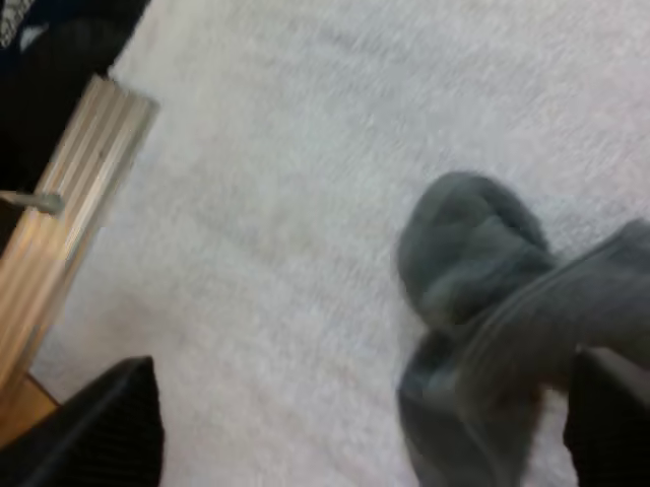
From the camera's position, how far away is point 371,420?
0.368 meters

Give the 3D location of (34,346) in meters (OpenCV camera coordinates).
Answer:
(-0.245, 0.077, 0.512)

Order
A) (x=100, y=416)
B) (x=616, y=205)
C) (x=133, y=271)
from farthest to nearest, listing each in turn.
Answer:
(x=133, y=271), (x=616, y=205), (x=100, y=416)

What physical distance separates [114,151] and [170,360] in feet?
0.609

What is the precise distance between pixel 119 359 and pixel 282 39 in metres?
0.272

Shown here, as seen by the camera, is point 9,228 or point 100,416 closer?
point 100,416

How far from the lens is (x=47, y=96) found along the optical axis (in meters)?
0.585

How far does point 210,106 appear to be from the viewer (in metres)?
0.488

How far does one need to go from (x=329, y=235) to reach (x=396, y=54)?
13.1 cm

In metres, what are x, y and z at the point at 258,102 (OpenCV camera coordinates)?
(-0.055, -0.113, 0.465)

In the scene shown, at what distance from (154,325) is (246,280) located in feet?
0.277

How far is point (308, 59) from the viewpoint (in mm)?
452

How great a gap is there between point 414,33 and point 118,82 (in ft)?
0.888

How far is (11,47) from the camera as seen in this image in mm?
638

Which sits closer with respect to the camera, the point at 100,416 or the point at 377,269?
the point at 100,416

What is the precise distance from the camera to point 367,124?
1.358 ft

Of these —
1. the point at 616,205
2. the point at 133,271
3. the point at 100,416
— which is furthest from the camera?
the point at 133,271

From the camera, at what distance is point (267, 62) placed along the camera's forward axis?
47.0 centimetres

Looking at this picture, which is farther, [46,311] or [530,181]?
[46,311]

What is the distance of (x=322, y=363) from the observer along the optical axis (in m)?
0.390

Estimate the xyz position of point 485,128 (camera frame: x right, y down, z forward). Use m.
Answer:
(0.092, -0.075, 0.373)

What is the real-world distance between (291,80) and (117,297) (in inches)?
8.46

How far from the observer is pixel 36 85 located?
0.597 m
